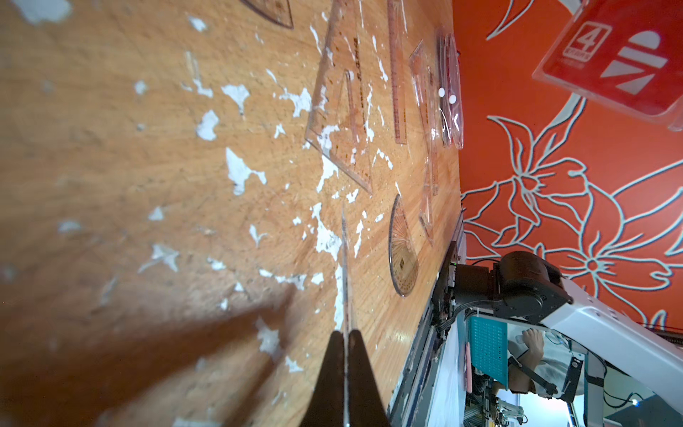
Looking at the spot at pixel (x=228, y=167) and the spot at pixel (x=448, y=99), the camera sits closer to the spot at pixel (x=228, y=167).
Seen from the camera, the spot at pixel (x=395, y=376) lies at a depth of 0.202 metres.
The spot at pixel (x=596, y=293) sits 0.572 metres from the camera.
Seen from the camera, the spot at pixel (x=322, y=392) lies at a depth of 0.065 metres.
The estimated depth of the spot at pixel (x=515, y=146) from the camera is 0.579 metres.
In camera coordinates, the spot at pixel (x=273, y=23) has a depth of 0.091 metres.
